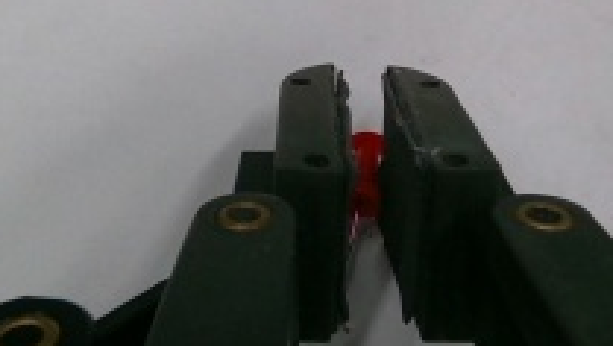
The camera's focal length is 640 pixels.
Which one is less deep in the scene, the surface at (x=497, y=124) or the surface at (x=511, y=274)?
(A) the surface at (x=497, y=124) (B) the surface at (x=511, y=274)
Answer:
B
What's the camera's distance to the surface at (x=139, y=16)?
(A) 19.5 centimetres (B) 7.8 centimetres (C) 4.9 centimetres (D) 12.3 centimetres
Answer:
D
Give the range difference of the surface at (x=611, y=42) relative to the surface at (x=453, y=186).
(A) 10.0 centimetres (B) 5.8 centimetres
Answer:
B
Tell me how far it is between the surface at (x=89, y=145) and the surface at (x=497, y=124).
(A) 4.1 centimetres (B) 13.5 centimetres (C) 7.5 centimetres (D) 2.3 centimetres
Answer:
C
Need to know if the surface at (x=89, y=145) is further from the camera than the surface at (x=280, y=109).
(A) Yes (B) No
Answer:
A
